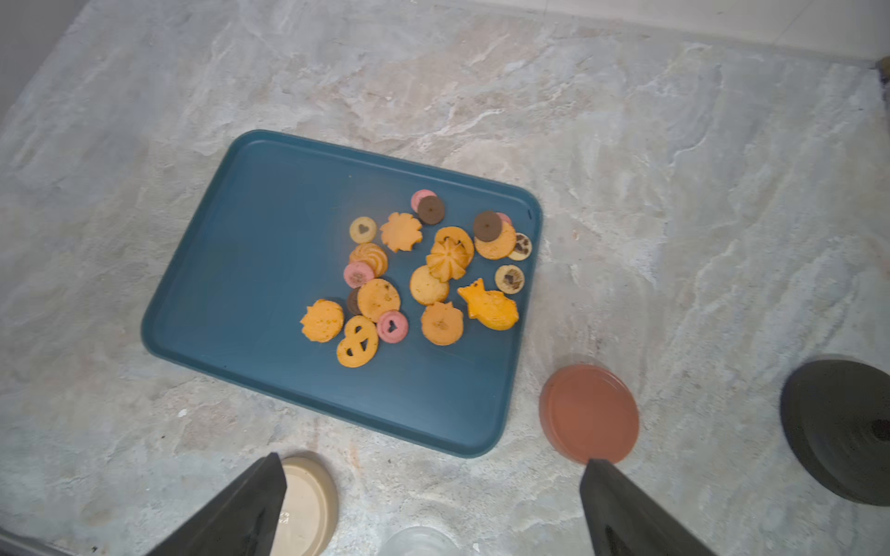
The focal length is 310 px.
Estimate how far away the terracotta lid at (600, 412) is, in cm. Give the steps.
Actual size: about 8.9 cm
Opposite edges: (539, 415), (638, 411)
Size in pixels = sqrt((638 - 539)^2 + (415 - 411)^2) = 99 px
Depth = focal length * actual size / size in pixels = 310 * 8.9 / 99 = 27.9 cm
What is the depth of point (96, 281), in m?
0.355
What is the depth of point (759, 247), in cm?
33.6
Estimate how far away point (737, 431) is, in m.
0.290
